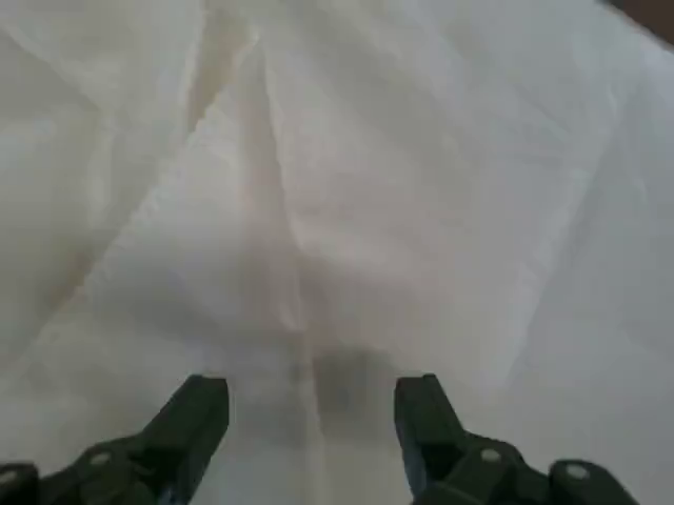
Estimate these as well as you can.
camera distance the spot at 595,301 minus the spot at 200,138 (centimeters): 5.1
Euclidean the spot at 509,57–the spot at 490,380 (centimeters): 16.8
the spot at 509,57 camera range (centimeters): 20.4
